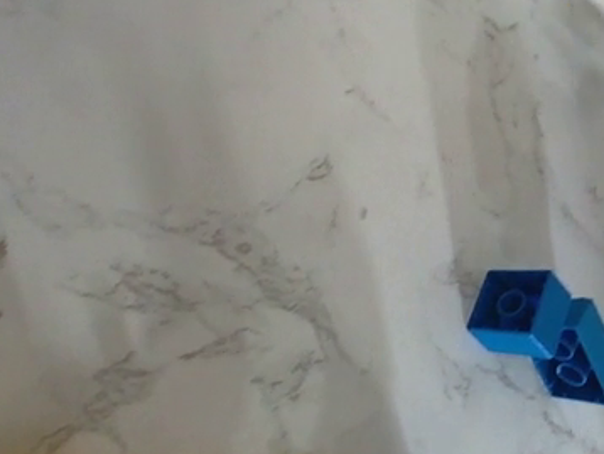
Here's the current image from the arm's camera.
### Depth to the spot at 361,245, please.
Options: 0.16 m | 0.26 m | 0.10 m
0.26 m

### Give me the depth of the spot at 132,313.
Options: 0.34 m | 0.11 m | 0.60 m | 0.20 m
0.20 m

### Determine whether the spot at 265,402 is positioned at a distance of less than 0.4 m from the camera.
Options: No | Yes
Yes

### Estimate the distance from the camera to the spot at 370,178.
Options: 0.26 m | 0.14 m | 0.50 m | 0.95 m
0.26 m

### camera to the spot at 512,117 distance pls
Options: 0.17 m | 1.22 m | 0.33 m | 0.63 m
0.33 m

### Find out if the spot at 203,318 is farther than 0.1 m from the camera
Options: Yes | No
Yes

